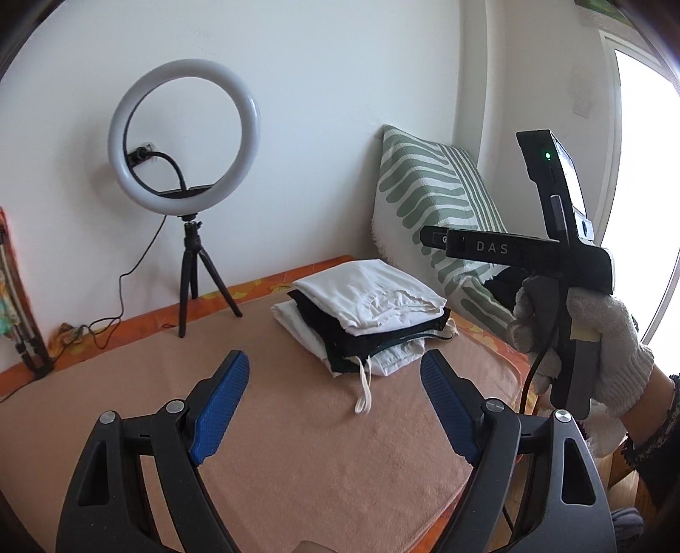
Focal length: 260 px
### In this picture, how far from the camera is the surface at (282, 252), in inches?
24.9 inches

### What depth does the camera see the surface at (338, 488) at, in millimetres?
219 millimetres

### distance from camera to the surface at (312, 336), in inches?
15.4 inches

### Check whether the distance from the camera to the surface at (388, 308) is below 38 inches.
Yes

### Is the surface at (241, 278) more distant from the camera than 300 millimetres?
Yes

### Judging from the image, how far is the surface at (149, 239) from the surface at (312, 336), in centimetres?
35.5 centimetres

